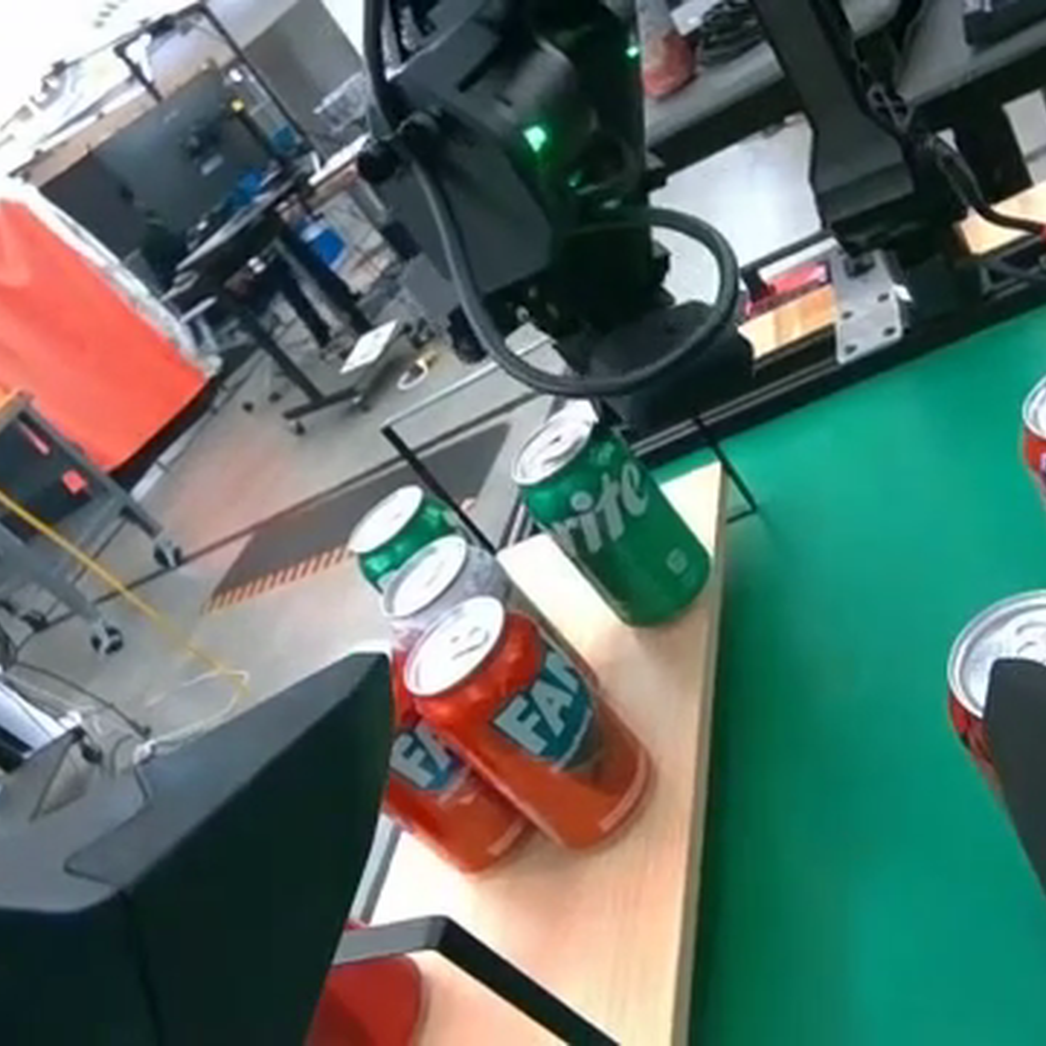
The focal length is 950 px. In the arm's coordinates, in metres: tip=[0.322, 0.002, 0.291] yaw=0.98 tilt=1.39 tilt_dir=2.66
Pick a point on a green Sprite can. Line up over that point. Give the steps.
Green Sprite can: at (594, 498)
Where the gripper would land: below the image
Error right in the image ≈ -0.104 m
Error up in the image ≈ 0.343 m
Image right, in the arm's axes = (cos(yaw), sin(yaw)) = (cos(0.98), sin(0.98)) = (0.557, 0.830)
Image up, in the arm's axes = (-sin(yaw), cos(yaw)) = (-0.830, 0.557)
Move = error right * image right + error up * image up = -0.104 * (0.557, 0.830) + 0.343 * (-0.830, 0.557) = (-0.343, 0.105) m
Goal = tip + move = (0.322, 0.002) + (-0.343, 0.105) = (-0.021, 0.107) m
Length of the move = sqrt((-0.343)^2 + 0.105^2) = 0.359 m
Lined up to begin with (within 0.02 m)? 0.359 >= 0.02, so no
